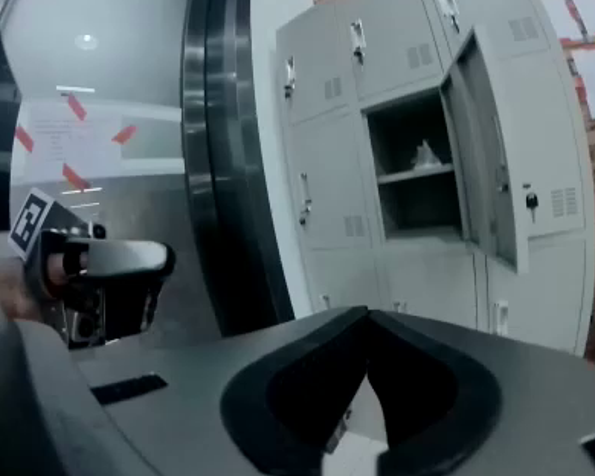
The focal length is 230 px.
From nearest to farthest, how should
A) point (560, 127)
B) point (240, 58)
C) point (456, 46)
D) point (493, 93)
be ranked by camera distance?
1. point (493, 93)
2. point (560, 127)
3. point (456, 46)
4. point (240, 58)

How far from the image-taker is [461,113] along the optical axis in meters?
0.351

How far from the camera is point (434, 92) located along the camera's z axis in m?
0.453

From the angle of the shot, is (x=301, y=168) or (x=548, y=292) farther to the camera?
(x=301, y=168)

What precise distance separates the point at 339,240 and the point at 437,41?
0.673 meters

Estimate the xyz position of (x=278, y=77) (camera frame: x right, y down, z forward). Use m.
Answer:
(-0.109, -0.614, 0.789)

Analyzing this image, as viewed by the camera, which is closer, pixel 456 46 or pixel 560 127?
pixel 560 127

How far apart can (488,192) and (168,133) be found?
38.55 inches

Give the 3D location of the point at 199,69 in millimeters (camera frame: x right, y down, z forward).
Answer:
(-443, -645, 801)

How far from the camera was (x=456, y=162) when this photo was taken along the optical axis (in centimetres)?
44.9

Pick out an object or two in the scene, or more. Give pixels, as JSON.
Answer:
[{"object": "grey locker bank", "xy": [414, 115]}]

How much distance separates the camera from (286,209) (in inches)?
34.92

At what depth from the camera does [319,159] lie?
0.740 meters

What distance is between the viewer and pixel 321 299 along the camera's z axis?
89.6 cm

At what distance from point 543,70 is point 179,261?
1.207 meters

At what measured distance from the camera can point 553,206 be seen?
1.028 ft

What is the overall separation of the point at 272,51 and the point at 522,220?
3.524 feet

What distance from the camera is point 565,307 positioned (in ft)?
1.091
